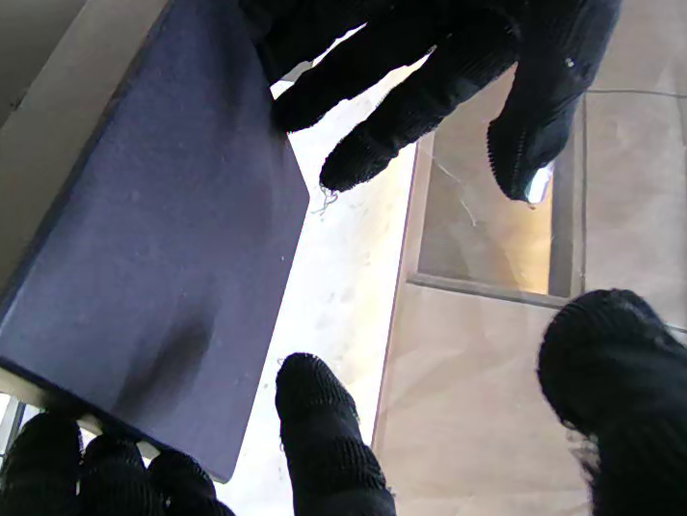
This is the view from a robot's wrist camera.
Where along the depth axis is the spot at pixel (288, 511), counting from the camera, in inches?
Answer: approx. 18 inches
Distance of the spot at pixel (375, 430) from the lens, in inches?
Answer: approx. 18 inches
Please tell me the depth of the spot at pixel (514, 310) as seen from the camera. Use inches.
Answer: approx. 19 inches
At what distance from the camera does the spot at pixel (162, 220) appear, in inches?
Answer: approx. 6 inches
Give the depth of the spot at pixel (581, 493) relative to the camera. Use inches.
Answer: approx. 17 inches
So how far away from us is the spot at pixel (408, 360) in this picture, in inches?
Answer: approx. 18 inches
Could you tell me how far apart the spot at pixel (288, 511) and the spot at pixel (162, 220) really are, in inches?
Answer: approx. 15 inches
